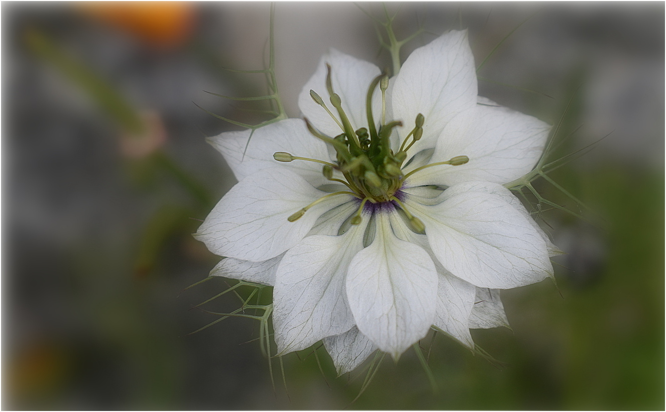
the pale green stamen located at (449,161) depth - 2.6 in
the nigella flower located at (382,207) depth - 2.8 in
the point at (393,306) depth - 2.5 in
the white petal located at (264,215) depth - 2.7 in
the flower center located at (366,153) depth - 2.6 in
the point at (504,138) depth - 2.7 in
